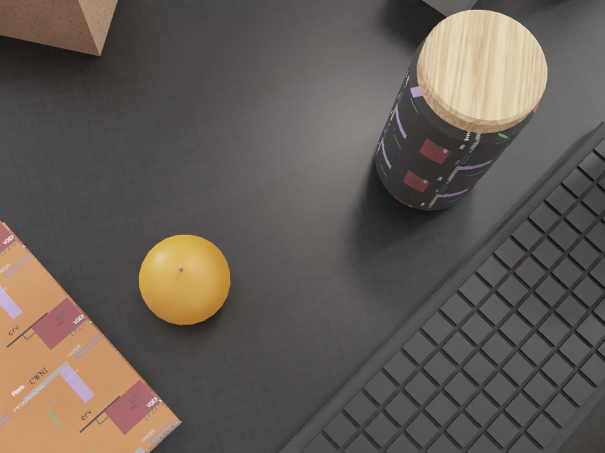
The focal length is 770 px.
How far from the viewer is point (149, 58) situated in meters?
0.58

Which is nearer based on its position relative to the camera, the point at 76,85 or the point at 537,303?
the point at 537,303

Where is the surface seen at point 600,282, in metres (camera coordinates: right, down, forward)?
(0.208, 0.039, 0.538)

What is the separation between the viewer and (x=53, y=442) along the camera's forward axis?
476 millimetres

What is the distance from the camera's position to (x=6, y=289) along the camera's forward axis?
50.0cm

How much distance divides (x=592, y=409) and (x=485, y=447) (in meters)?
0.08

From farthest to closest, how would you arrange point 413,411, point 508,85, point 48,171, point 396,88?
point 396,88 > point 48,171 > point 413,411 > point 508,85

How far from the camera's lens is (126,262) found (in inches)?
21.20

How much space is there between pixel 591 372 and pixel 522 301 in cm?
6.4

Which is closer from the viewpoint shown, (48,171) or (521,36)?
(521,36)

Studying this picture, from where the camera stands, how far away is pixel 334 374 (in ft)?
1.73

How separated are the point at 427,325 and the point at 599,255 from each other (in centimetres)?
13.7

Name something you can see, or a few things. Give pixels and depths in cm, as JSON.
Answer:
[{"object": "jar", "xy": [459, 108], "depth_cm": 41.7}]

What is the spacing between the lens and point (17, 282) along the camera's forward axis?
1.646 feet

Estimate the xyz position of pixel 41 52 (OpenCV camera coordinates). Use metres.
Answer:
(-0.197, -0.131, 0.579)

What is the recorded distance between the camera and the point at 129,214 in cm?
54.8

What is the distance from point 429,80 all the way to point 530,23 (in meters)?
0.24

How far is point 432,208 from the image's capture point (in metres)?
0.55
